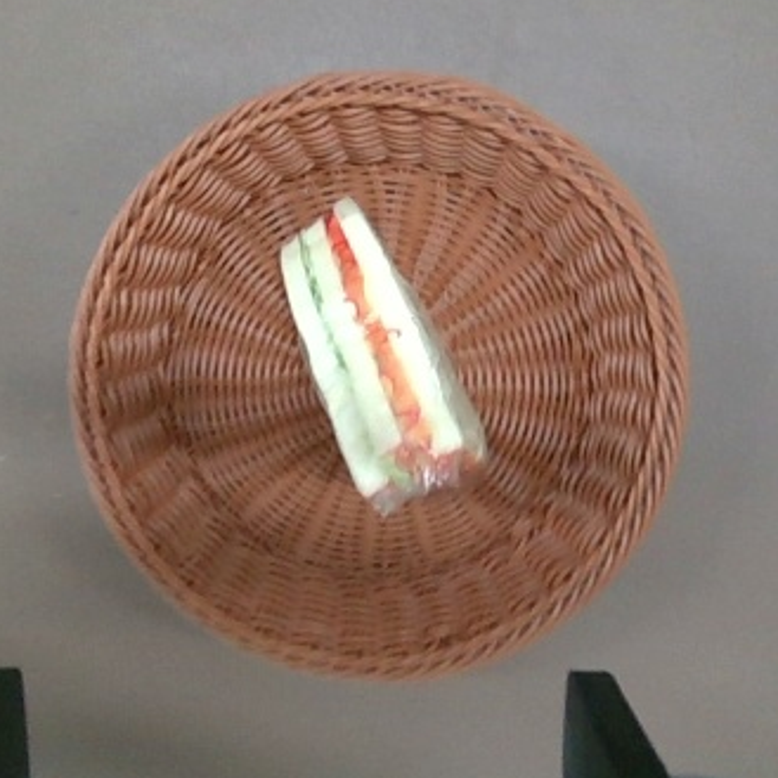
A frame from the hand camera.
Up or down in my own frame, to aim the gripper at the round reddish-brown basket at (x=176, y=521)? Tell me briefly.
You'd move down.

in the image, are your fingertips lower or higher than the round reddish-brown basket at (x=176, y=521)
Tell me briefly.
In the image, the fingertips appear lower than the round reddish-brown basket at (x=176, y=521).

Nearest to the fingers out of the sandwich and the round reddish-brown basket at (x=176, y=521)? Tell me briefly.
The sandwich is nearer.

